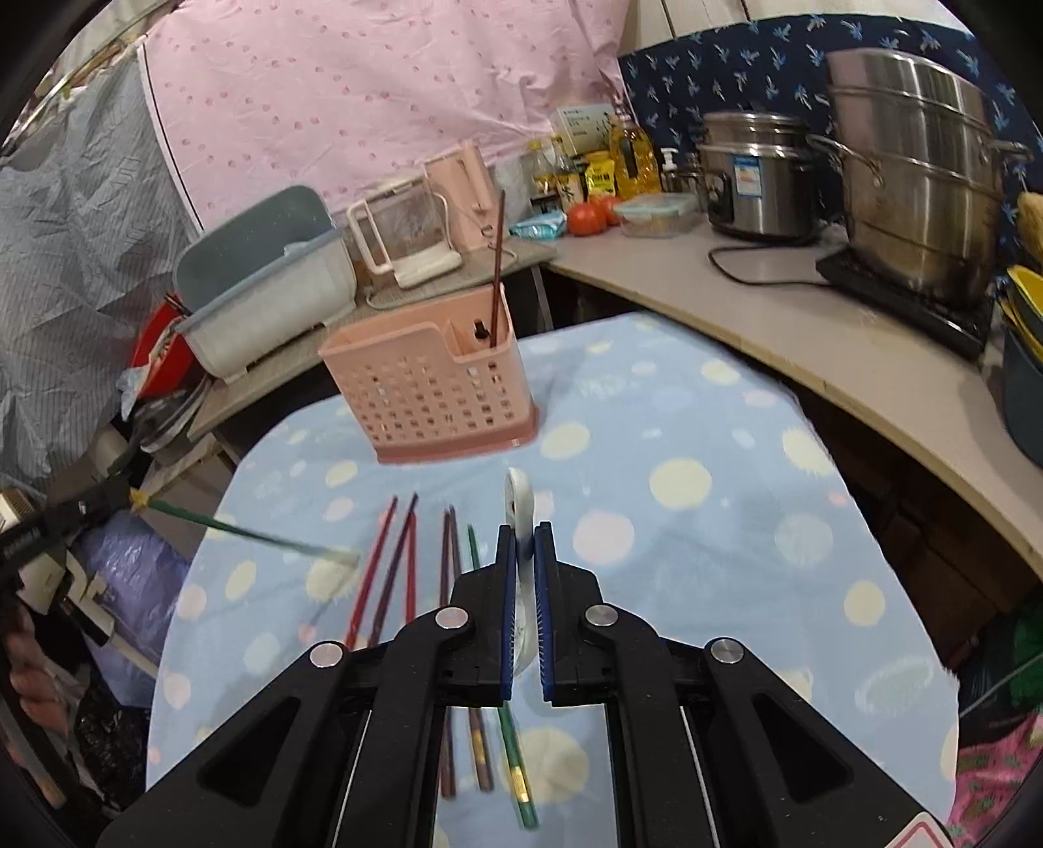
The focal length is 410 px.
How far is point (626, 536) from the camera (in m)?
0.293
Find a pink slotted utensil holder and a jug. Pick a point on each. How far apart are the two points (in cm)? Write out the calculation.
Pink slotted utensil holder: at (429, 393), depth: about 37.2 cm
Jug: at (407, 222), depth: about 87.7 cm
Gap in the image plane: about 53.8 cm
Depth gap = 87.7 - 37.2 = 50.5 cm
Distance = sqrt(gap in the image plane^2 + depth gap^2) = sqrt(53.8^2 + 50.5^2) = 73.8 cm
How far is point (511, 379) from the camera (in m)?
0.369
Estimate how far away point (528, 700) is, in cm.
21.5
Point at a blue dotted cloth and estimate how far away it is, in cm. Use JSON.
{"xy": [682, 478], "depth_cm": 31.9}
